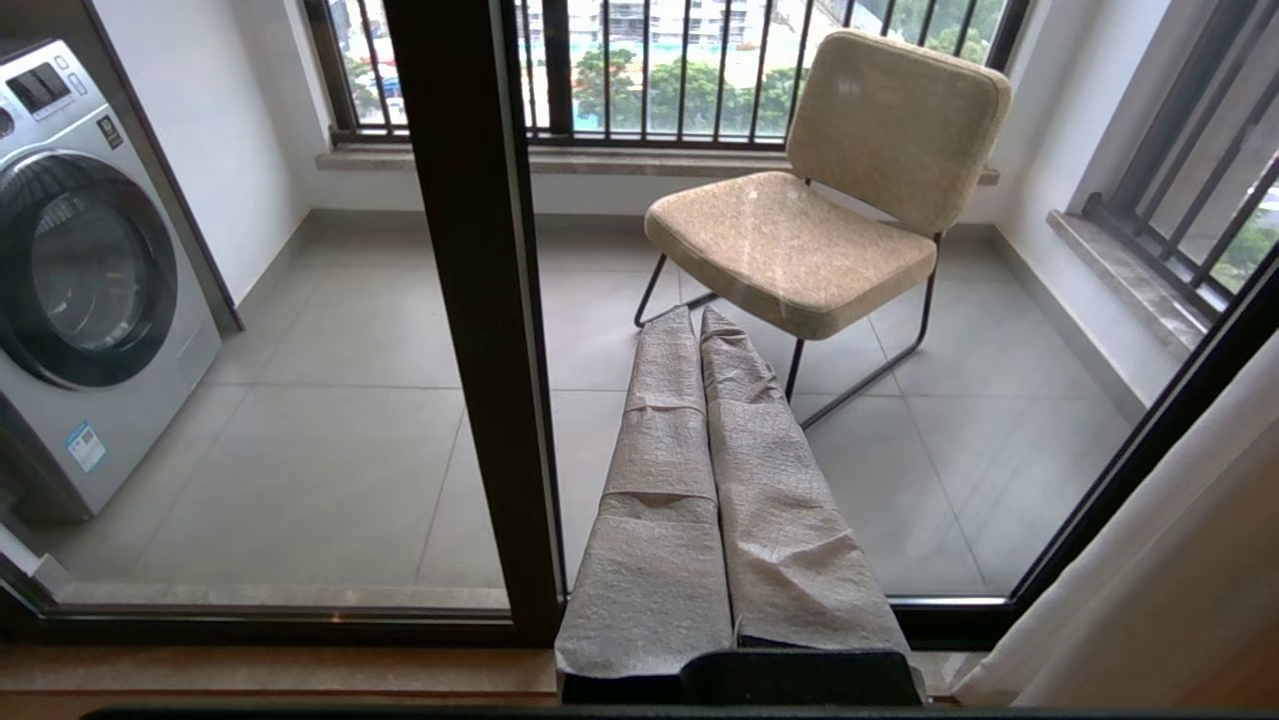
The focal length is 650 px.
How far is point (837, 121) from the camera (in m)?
1.72
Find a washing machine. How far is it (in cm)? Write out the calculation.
Location: (108, 333)
Opposite edges: (110, 106), (110, 498)
Apparent size = 498 - 106 = 392 px
Actual size: about 85.1 cm
Distance from the camera = focal length * actual size / apparent size = 650 * 85.1 / 392 = 141.1 cm
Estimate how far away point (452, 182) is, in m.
0.62
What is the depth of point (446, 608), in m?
1.27
